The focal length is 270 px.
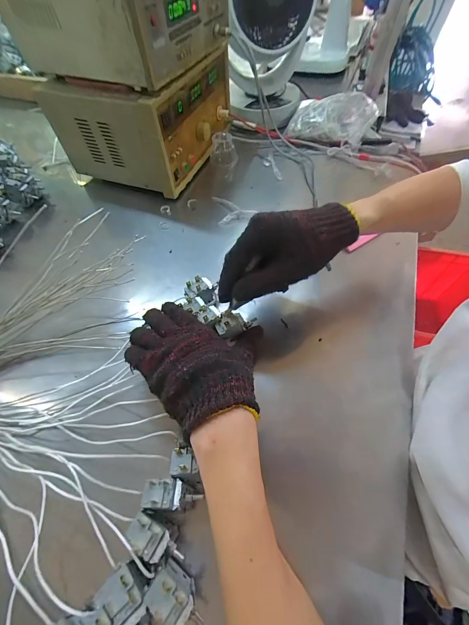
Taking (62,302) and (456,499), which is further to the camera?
(62,302)

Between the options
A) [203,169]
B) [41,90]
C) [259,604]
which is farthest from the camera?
[203,169]

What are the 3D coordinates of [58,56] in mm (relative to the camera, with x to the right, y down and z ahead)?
(-293, -425, 433)

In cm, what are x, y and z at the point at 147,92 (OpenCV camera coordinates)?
(-13.4, -34.0, 40.7)

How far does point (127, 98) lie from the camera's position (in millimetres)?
405

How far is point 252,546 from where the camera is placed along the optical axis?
20.7 centimetres

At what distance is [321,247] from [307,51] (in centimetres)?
92.8

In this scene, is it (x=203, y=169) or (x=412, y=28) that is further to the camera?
(x=412, y=28)

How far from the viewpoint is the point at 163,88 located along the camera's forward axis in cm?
41.6

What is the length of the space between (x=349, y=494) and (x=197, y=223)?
56.4 cm

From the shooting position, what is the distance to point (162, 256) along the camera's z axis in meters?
0.473

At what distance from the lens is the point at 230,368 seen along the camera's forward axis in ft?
0.912

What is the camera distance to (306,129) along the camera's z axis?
626 millimetres

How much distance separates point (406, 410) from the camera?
0.345 meters

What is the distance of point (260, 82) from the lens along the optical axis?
66.2 cm

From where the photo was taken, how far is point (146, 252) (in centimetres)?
46.9

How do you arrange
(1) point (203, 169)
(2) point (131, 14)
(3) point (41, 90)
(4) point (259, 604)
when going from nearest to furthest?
(4) point (259, 604) < (2) point (131, 14) < (3) point (41, 90) < (1) point (203, 169)

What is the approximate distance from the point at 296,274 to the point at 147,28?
0.377 metres

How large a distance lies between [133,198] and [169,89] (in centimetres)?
21.5

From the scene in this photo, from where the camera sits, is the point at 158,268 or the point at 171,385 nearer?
the point at 171,385

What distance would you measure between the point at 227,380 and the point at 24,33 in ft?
2.051

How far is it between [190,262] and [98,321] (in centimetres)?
18.0

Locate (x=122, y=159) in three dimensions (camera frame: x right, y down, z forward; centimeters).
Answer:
(-21.4, -29.4, 51.0)
